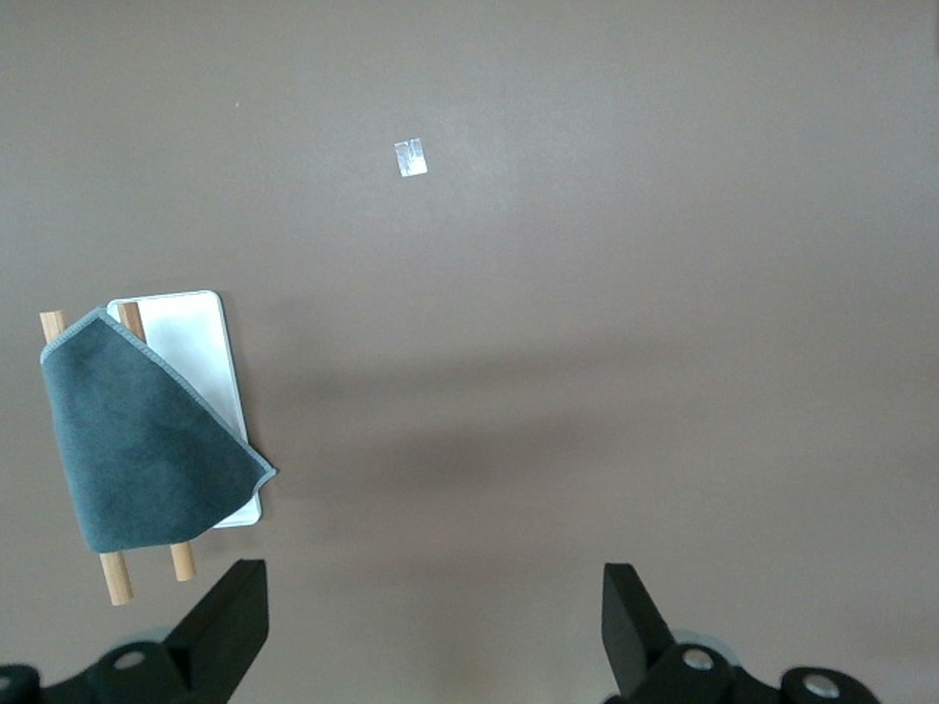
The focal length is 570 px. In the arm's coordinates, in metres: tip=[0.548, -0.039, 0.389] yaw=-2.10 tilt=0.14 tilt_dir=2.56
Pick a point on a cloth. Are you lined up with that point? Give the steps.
Cloth: at (157, 468)
Spot straight below the gripper: (466, 330)
Offset right in the image ≈ -0.250 m
Offset up in the image ≈ -0.087 m
Image right, in the arm's axes = (cos(yaw), sin(yaw)) = (cos(-2.10), sin(-2.10)) = (-0.505, -0.863)
Image up, in the arm's axes = (-sin(yaw), cos(yaw)) = (0.863, -0.505)
Move = offset right × image right + offset up × image up = -0.250 × (-0.505, -0.863) + (-0.087) × (0.863, -0.505) = (0.051, 0.260) m
Target = tip + move = (0.548, -0.039) + (0.051, 0.260) = (0.599, 0.221) m
Distance to move = √(0.051² + 0.260²) = 0.265 m
Lined up (within 0.02 m)? 0.265 ≥ 0.02, so no
